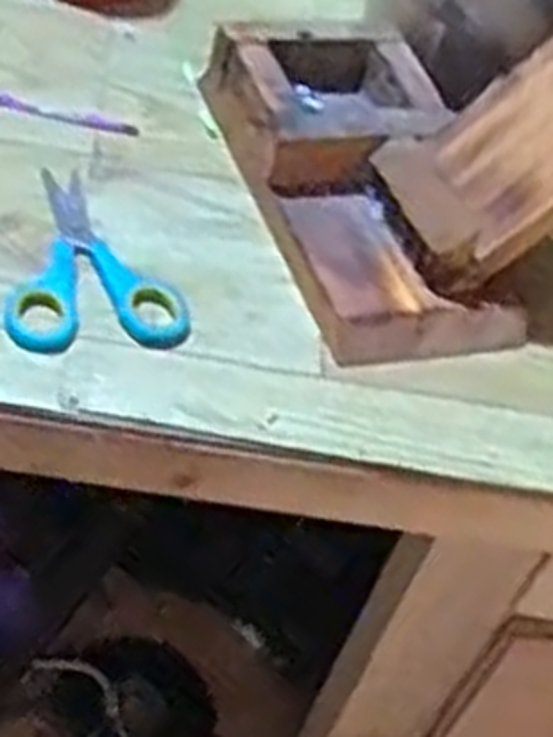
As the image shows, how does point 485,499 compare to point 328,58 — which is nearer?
point 485,499

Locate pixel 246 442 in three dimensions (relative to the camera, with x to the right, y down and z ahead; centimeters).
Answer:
(-1.3, 3.1, 54.8)

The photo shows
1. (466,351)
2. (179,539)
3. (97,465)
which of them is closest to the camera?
(97,465)

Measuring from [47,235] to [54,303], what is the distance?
48 mm

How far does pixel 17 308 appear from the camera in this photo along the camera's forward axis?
56.1cm

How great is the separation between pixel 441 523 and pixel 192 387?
0.406ft

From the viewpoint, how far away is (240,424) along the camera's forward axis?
1.800 ft

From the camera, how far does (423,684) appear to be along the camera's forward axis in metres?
0.670

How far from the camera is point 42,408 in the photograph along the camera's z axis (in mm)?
532

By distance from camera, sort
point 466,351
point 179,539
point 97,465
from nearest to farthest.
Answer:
point 97,465
point 466,351
point 179,539

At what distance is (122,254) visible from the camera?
1.974ft

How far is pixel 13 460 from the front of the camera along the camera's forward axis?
0.549 metres

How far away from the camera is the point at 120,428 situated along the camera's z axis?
54.0cm

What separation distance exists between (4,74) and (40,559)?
28.3 cm

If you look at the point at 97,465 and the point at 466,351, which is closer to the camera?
the point at 97,465

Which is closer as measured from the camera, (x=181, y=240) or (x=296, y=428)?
(x=296, y=428)

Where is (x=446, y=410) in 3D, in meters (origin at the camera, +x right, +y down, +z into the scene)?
(0.074, 0.019, 0.584)

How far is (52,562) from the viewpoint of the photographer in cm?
78.1

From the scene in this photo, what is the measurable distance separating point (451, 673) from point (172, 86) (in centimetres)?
33.7

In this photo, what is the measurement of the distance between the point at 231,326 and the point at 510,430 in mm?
130

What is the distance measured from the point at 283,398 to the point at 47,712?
13.31 inches

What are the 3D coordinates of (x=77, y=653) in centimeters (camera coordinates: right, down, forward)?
(-12.2, 17.5, 80.0)

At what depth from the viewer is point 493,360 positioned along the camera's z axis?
1.994ft
